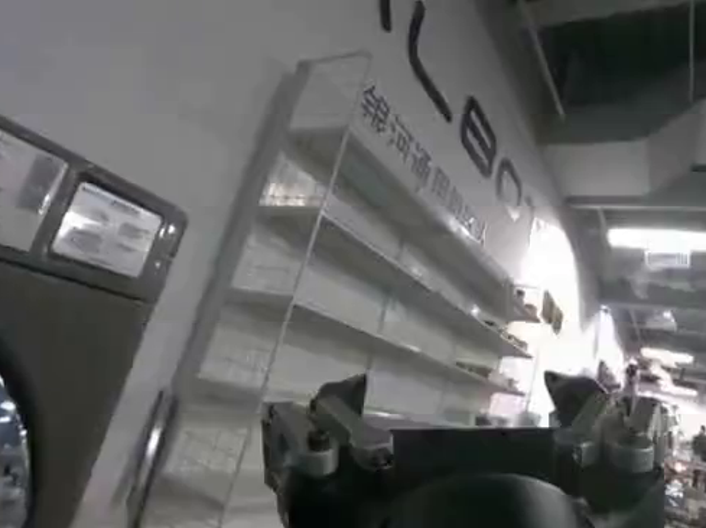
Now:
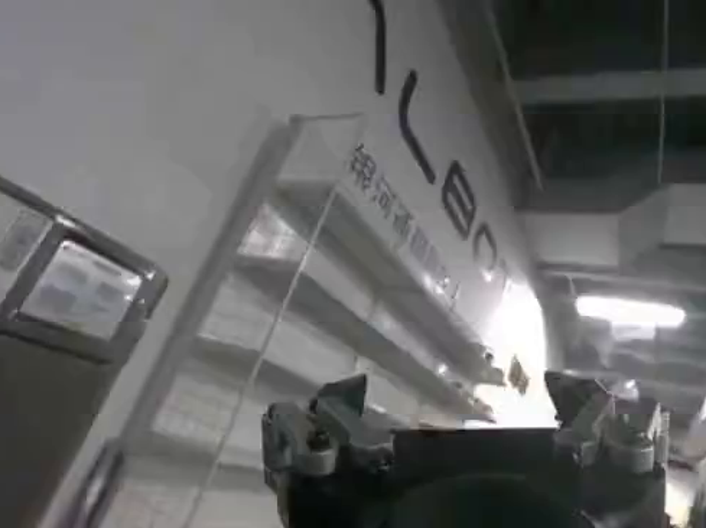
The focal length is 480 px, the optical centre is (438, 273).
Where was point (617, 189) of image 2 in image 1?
[644, 112]
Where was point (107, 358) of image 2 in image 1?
[140, 295]
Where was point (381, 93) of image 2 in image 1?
[388, 29]
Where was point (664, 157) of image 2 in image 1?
[695, 71]
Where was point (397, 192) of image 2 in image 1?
[414, 133]
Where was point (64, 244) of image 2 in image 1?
[82, 186]
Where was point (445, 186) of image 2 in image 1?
[463, 124]
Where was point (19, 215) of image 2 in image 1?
[35, 159]
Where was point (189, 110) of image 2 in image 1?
[196, 63]
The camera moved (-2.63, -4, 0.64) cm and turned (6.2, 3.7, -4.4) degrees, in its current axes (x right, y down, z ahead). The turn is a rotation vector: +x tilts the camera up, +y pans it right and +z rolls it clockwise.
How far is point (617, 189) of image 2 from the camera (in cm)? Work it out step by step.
Same point in image 1: (644, 112)
Lens distortion: small
Corrected for the turn = (644, 112) rotated by (-6.2, -3.7, 4.4) degrees = (612, 185)
Disparity in x = 612 - 617 = -5 px, too small to triangulate
Depth ~ 393.4 cm
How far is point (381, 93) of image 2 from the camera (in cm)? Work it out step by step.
Same point in image 1: (388, 29)
Lens distortion: small
Corrected for the turn = (388, 29) rotated by (-6.2, -3.7, 4.4) degrees = (376, 86)
Disparity in y = 86 - 93 = -7 px, too small to triangulate
Depth ~ 233.7 cm
